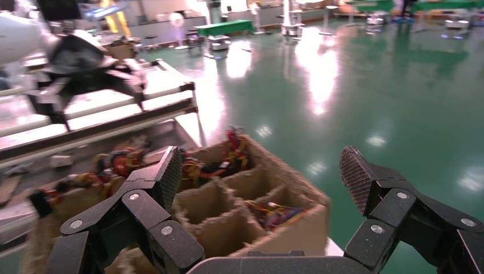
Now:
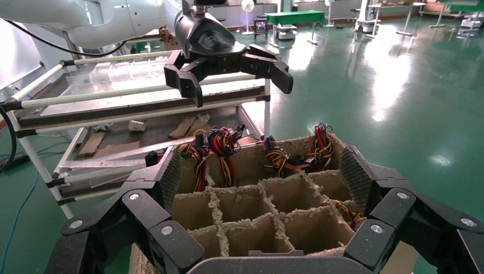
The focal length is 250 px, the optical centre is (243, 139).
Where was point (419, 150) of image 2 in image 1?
[352, 136]
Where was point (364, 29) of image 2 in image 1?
[291, 33]
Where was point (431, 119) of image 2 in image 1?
[358, 106]
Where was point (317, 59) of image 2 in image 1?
[253, 65]
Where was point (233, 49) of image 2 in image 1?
[99, 65]
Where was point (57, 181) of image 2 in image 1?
out of view
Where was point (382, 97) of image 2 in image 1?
[315, 92]
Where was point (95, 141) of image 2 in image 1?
[8, 187]
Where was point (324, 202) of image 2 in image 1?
[235, 205]
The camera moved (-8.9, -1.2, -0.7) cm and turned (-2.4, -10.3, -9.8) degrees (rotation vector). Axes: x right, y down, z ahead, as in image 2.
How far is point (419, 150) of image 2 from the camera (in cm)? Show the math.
Same point in image 1: (352, 136)
Lens distortion: small
Without the rotation = (352, 136) rotated by (2.4, 10.3, 9.8) degrees = (410, 149)
Shift in x = 410 − 419 = -9 px, too small to triangulate
Depth by eye ≈ 199.5 cm
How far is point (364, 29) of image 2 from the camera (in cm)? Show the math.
Same point in image 1: (291, 33)
Lens distortion: small
Without the rotation = (291, 33) rotated by (2.4, 10.3, 9.8) degrees = (361, 28)
Shift in x = 361 − 364 = -3 px, too small to triangulate
Depth by eye ≈ 549.6 cm
